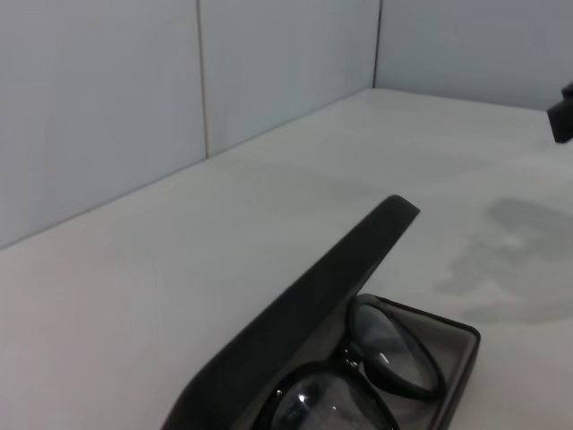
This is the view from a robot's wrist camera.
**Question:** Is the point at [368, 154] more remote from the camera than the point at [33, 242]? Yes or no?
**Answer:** Yes

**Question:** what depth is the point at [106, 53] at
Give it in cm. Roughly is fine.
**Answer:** 39

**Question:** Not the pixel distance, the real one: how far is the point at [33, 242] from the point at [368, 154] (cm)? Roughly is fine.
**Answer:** 32

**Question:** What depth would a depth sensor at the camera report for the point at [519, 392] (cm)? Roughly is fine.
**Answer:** 26

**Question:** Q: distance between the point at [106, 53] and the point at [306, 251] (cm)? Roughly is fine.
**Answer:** 20

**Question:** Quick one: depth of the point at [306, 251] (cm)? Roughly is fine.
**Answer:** 37

